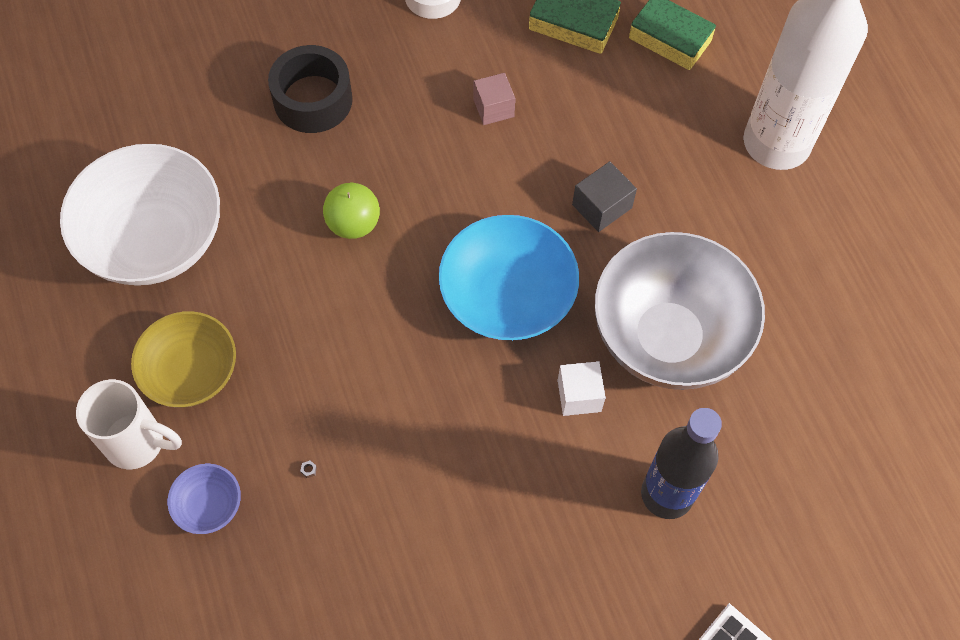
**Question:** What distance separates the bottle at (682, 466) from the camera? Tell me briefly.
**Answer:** Somewhere near 3.9 ft.

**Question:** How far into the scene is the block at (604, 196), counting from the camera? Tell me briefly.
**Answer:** About 4.7 ft.

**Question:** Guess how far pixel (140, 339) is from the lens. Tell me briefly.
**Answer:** About 4.5 ft.

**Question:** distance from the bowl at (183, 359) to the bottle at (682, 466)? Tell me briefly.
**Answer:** 1.9 ft or so.

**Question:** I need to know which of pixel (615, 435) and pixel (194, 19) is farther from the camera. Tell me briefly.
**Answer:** Pixel (194, 19), it's more distant.

